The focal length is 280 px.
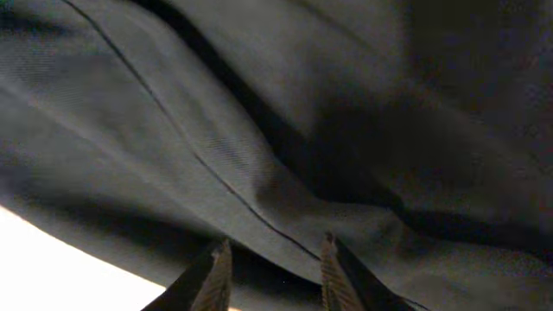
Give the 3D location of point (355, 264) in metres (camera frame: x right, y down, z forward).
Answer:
(0.021, 0.028, 0.070)

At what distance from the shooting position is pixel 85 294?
0.155 meters

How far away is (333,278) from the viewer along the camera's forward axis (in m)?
0.077

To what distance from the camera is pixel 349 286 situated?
6.3 centimetres

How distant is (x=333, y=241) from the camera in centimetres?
8.6

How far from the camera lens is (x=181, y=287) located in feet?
0.199

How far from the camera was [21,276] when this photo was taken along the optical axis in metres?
0.150

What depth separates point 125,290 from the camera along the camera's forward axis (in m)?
0.155

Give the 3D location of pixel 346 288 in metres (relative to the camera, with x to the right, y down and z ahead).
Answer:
(0.017, 0.031, 0.065)

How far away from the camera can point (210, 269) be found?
0.224 feet

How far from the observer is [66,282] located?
0.152 m
